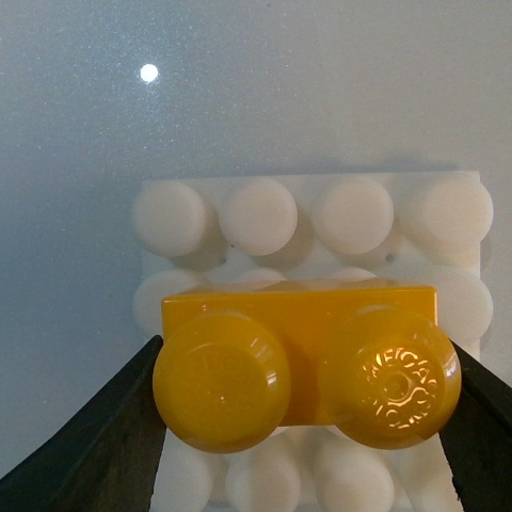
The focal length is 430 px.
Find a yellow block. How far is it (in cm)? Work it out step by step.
Pixel: (354, 356)
Endpoints: (155, 369), (457, 361)
Apparent span = √((457 − 155)² + (369 − 361)²) = 302 px
Real span ≈ 5.6 cm
Distance = focal length × real span / apparent span = 430 × 5.6 / 302 = 8.0 cm
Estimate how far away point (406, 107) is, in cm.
15.7
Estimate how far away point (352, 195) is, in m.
0.136
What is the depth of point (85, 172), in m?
0.174
